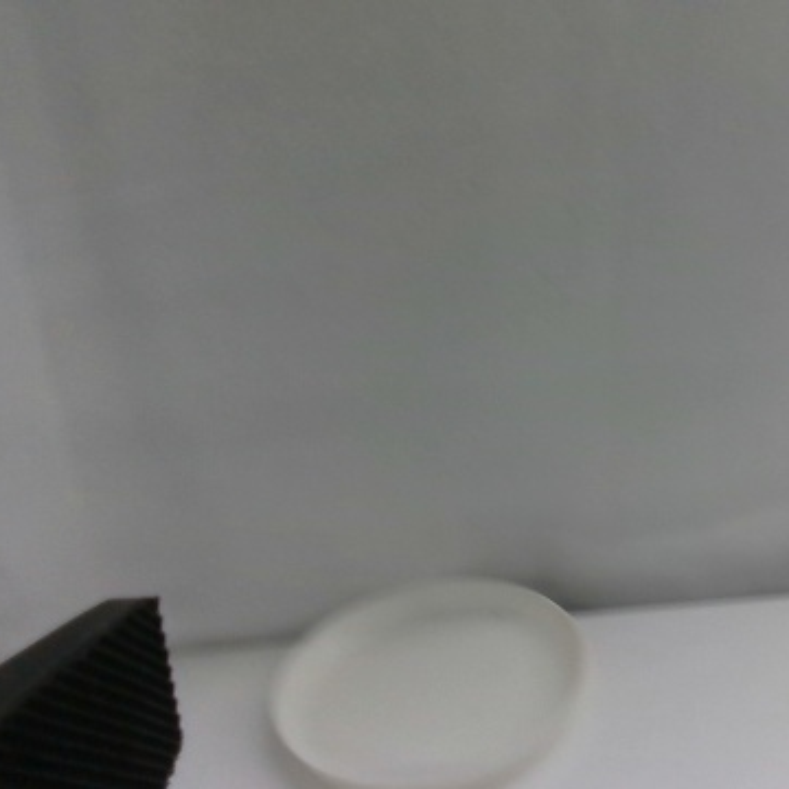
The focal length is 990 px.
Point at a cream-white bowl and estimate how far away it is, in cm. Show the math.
Location: (430, 706)
Endpoints: (272, 683), (579, 683)
Size in the image = 579 - 272 = 307 px
Actual size ≈ 18.4 cm
Depth = focal length × actual size / size in the image = 990 × 18.4 / 307 = 59.3 cm
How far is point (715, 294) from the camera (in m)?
0.612
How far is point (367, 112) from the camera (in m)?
0.550
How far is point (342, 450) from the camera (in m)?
0.626
